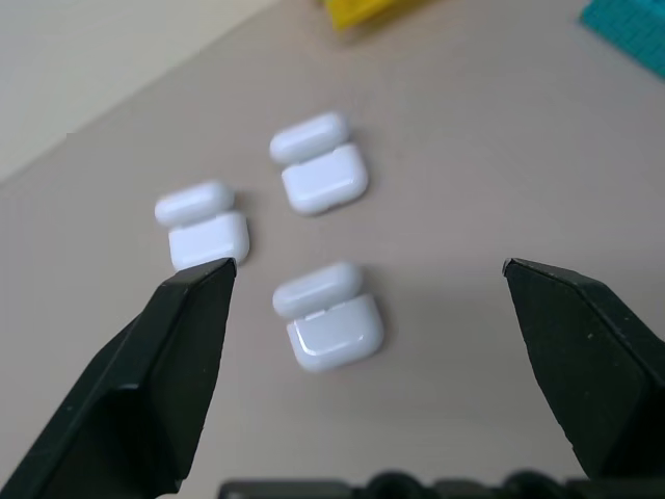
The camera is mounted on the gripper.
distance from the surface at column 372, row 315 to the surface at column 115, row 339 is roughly 14.8 cm
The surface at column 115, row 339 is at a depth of 6.5 cm.
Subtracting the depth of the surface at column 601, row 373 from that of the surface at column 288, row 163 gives 17.3 cm.
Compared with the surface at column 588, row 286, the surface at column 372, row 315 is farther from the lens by 12.6 cm.
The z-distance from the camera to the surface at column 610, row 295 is 7.4 cm.
